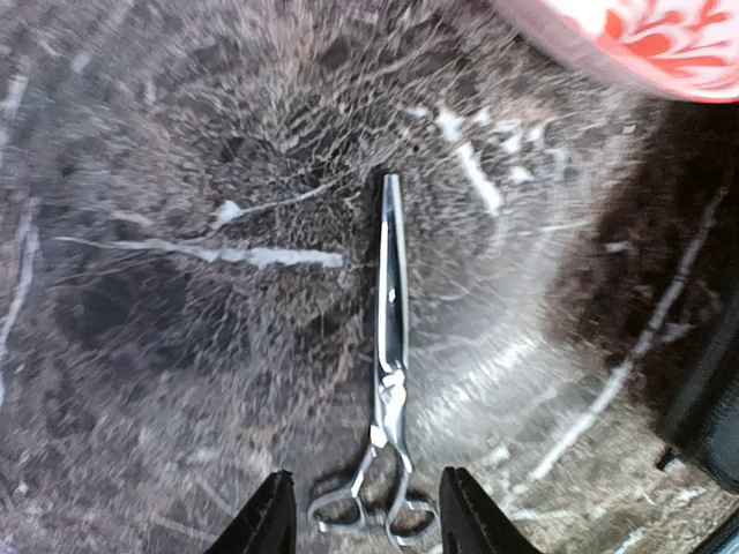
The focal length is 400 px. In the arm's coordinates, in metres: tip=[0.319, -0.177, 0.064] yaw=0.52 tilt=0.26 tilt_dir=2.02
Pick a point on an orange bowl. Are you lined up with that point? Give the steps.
Orange bowl: at (648, 35)
Where the gripper would land: (365, 405)
Gap right in the image ≈ 0.101 m
Gap up in the image ≈ 0.134 m
Image right, in the arm's axes = (cos(yaw), sin(yaw)) = (cos(0.52), sin(0.52)) = (0.868, 0.497)
Image up, in the arm's axes = (-sin(yaw), cos(yaw)) = (-0.497, 0.868)
Move = gap right · image right + gap up · image up = 0.101 · (0.868, 0.497) + 0.134 · (-0.497, 0.868) = (0.021, 0.167) m
New position = tip + move = (0.319, -0.177) + (0.021, 0.167) = (0.340, -0.010) m
Length of the move = √(0.021² + 0.167²) = 0.168 m
Lined up (within 0.02 m)? 0.168 ≥ 0.02, so no
